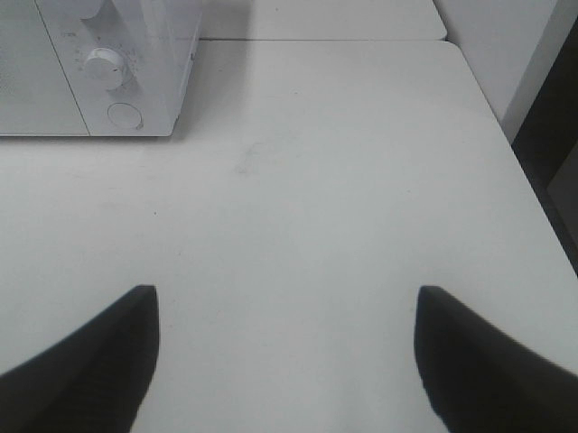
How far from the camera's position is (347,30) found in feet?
2.369

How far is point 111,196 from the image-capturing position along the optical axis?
47.9 cm

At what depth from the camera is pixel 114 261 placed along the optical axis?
424mm

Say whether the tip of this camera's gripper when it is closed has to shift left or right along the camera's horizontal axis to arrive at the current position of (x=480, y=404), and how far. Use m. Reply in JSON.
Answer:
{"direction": "right", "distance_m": 0.038}

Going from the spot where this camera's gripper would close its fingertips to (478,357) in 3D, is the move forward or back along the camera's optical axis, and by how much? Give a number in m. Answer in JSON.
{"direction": "back", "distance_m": 0.029}

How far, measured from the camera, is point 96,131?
1.688 ft

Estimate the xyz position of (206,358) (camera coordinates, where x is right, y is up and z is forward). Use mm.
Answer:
(-66, -127, 361)

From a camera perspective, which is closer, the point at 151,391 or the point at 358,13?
the point at 151,391

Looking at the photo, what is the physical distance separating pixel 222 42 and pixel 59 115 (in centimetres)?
28.5

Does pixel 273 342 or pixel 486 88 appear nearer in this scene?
pixel 273 342

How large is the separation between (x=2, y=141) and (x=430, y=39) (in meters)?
0.608

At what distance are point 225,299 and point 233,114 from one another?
0.872ft

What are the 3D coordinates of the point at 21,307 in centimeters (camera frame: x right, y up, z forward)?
(-23.1, -9.3, 39.2)

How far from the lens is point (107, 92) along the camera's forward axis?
475 millimetres

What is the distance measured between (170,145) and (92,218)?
12.6cm

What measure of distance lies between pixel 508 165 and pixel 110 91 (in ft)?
1.453

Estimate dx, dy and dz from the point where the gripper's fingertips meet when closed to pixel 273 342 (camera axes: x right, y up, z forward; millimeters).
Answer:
(-13, -86, 249)

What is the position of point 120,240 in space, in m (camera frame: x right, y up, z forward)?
(-0.164, -0.040, 0.440)

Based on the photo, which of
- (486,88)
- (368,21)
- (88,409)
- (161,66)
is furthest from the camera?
(368,21)

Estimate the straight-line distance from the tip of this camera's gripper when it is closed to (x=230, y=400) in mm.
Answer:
253

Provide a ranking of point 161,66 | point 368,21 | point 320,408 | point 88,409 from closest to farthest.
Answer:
point 88,409 < point 320,408 < point 161,66 < point 368,21

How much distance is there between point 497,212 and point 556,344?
0.467 ft

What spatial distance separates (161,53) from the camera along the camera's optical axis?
47.0cm

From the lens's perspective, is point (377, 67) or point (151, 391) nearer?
point (151, 391)

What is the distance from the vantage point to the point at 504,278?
41.4 centimetres

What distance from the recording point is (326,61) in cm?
66.1

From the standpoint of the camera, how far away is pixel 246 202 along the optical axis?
473 millimetres
